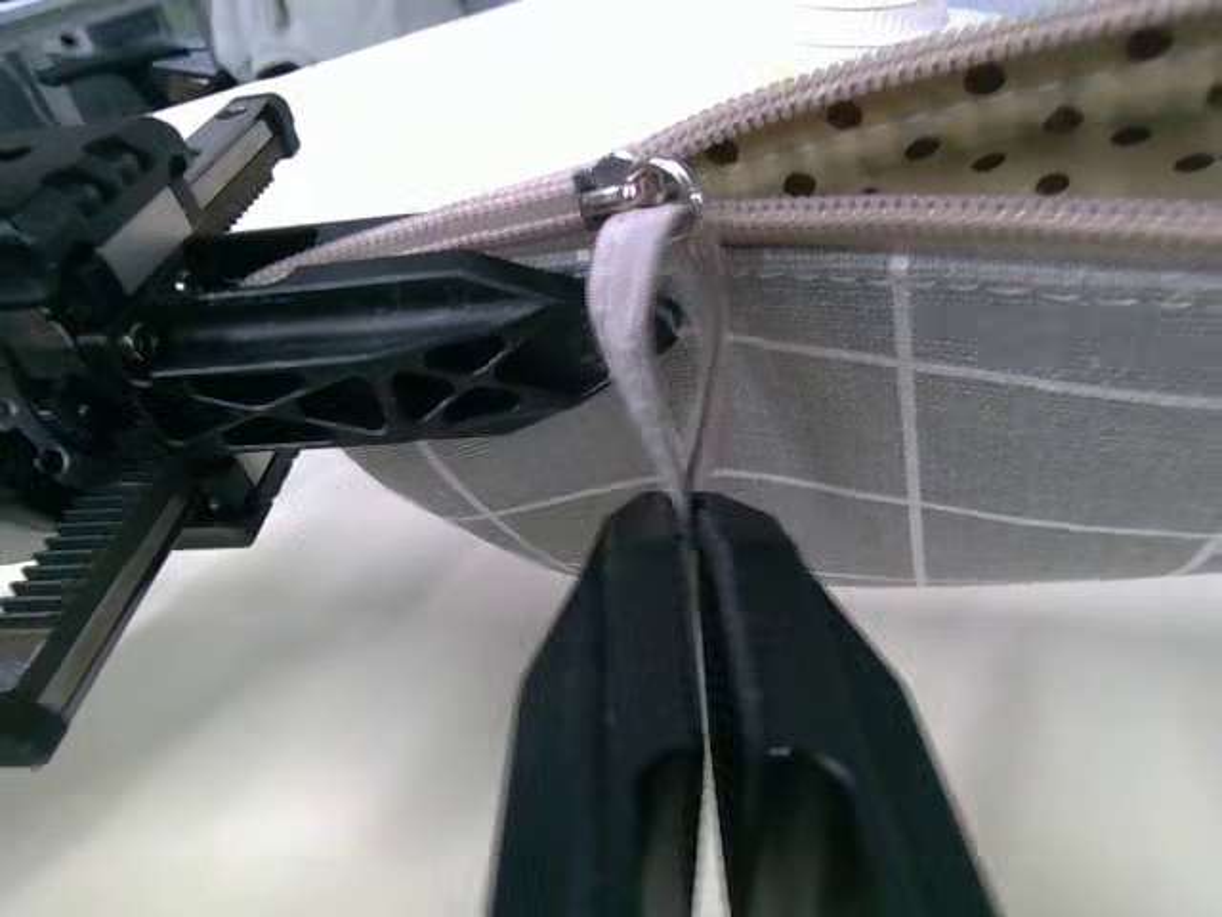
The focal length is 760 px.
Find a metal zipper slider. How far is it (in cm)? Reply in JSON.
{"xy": [621, 182], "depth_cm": 9.1}
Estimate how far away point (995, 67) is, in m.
0.082
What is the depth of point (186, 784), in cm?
17.7
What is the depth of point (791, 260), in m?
0.093
